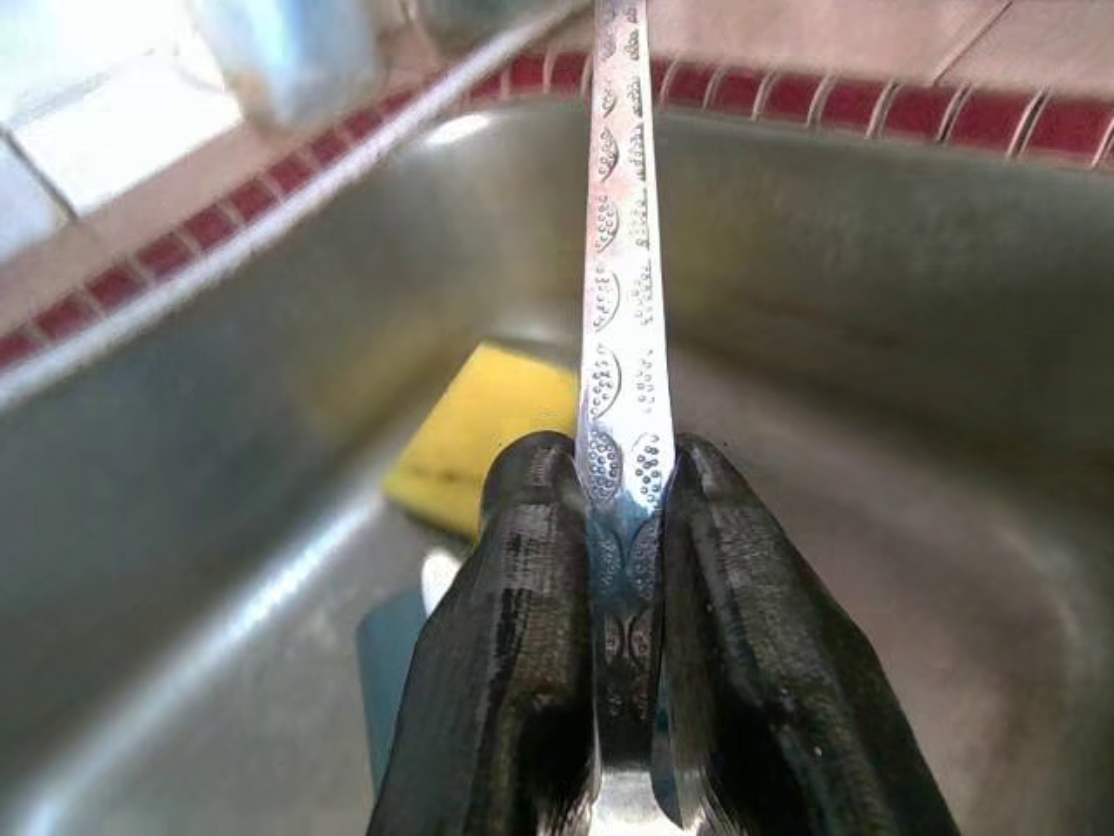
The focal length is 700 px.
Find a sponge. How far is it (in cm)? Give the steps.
Position in the image: (505, 396)
Edge pixels: (431, 522), (543, 363)
Size in the image = √((543 − 431)² + (522 − 363)²) = 194 px
Physical size ≈ 9.3 cm
Depth = focal length × physical size ÷ size in the image = 700 × 9.3 ÷ 194 = 33.6 cm
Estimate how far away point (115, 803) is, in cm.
26.8
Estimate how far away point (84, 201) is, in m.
0.283
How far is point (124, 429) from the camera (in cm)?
24.0
